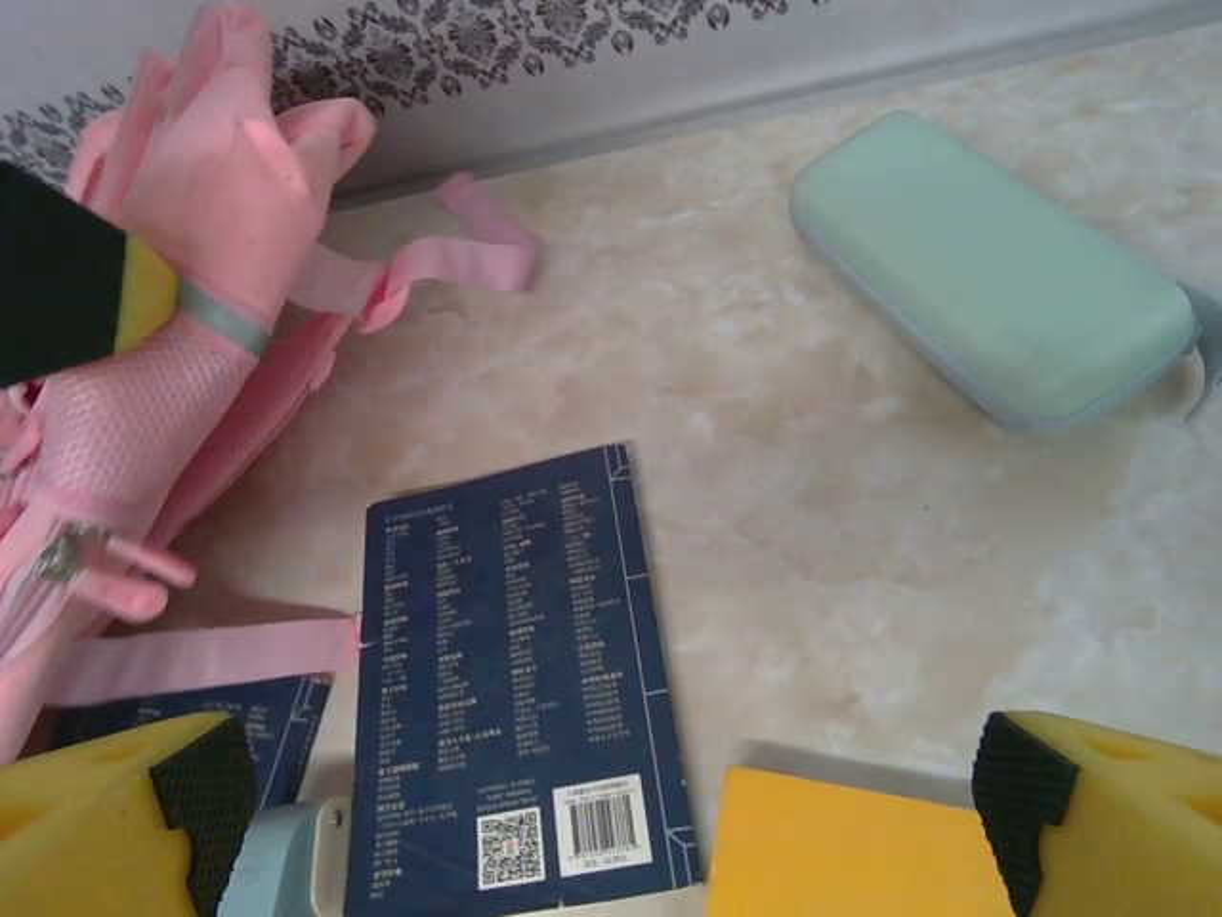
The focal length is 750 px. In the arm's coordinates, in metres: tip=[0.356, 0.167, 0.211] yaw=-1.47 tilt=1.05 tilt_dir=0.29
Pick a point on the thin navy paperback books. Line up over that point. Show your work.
Thin navy paperback books: at (506, 669)
Spot straight below the gripper: (796, 868)
Gap right in the picture ≈ -0.107 m
Gap up in the picture ≈ 0.077 m
Picture right, in the arm's axes = (cos(yaw), sin(yaw)) = (cos(-1.47), sin(-1.47)) = (0.101, -0.995)
Picture up, in the arm's axes = (-sin(yaw), cos(yaw)) = (0.995, 0.101)
Move = gap right × picture right + gap up × picture up = -0.107 × (0.101, -0.995) + 0.077 × (0.995, 0.101) = (0.066, 0.114) m
New position = tip + move = (0.356, 0.167) + (0.066, 0.114) = (0.422, 0.281) m
Distance to move = √(0.066² + 0.114²) = 0.132 m
Lined up before moving (within 0.02 m)? 0.132 ≥ 0.02, so no
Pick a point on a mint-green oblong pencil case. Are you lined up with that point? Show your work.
Mint-green oblong pencil case: at (993, 268)
Spot straight below the gripper: (796, 868)
Gap right in the picture ≈ 0.109 m
Gap up in the picture ≈ 0.204 m
Picture right, in the arm's axes = (cos(yaw), sin(yaw)) = (cos(-1.47), sin(-1.47)) = (0.101, -0.995)
Picture up, in the arm's axes = (-sin(yaw), cos(yaw)) = (0.995, 0.101)
Move = gap right × picture right + gap up × picture up = 0.109 × (0.101, -0.995) + 0.204 × (0.995, 0.101) = (0.214, -0.088) m
New position = tip + move = (0.356, 0.167) + (0.214, -0.088) = (0.570, 0.079) m
Distance to move = √(0.214² + (-0.088)²) = 0.231 m
Lined up (within 0.02 m)? 0.231 ≥ 0.02, so no
